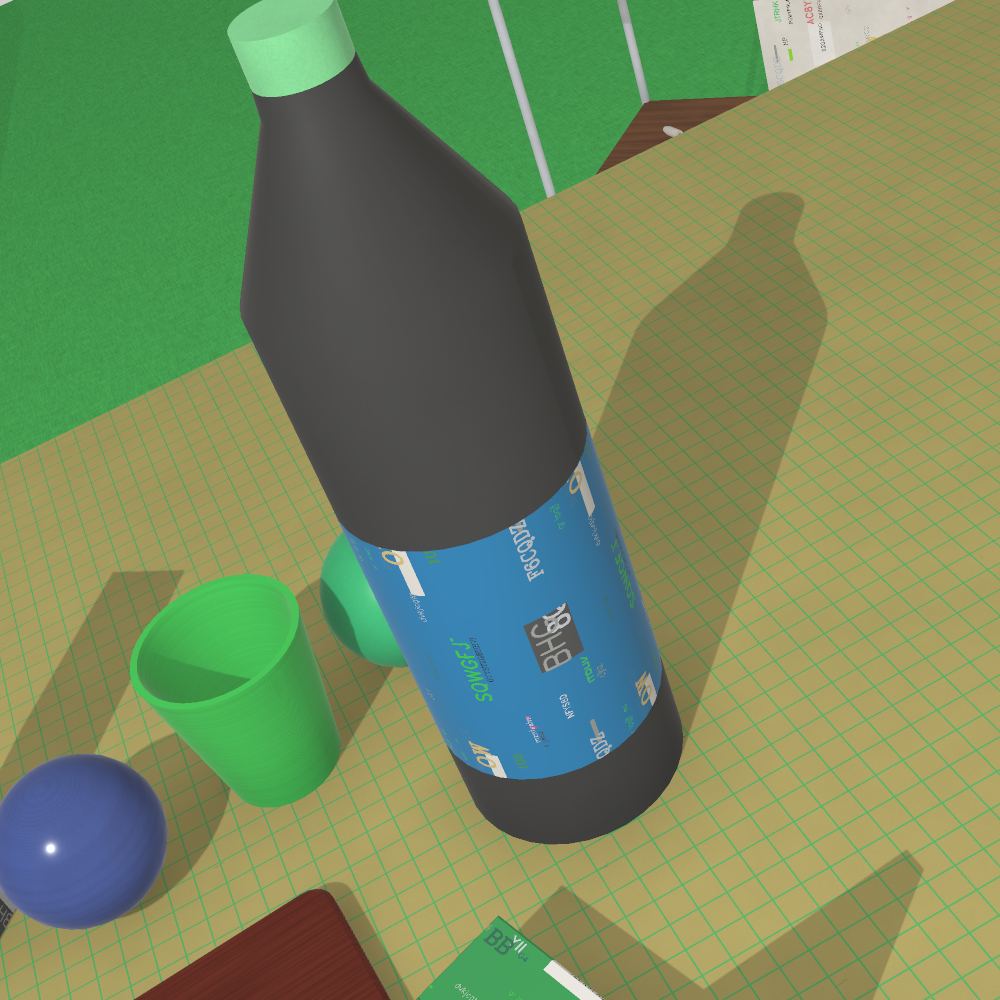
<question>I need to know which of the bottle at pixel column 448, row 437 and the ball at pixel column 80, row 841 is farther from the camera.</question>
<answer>The ball is further.</answer>
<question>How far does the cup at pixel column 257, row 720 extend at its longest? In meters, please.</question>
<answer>Maybe 0.094 m.</answer>
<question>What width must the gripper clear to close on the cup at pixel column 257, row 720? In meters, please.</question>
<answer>My estimate is 0.062 m.</answer>
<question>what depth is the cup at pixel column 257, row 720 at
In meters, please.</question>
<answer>The cup at pixel column 257, row 720 sits about 0.563 m away.</answer>
